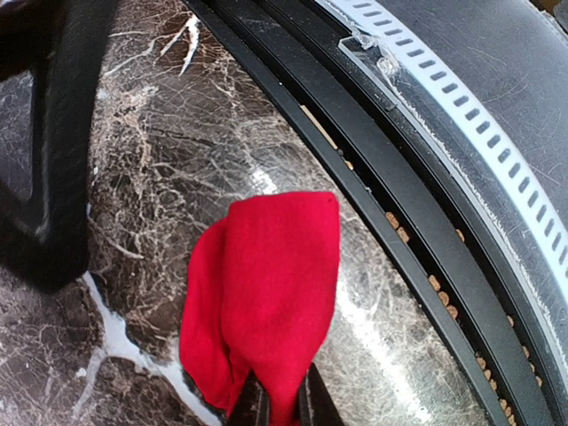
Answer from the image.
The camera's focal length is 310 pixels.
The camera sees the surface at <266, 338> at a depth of 7.9 cm.
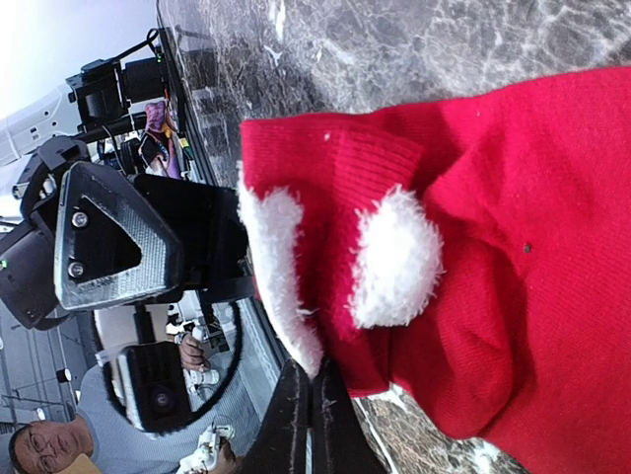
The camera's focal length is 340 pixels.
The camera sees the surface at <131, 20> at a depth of 52.6 cm.
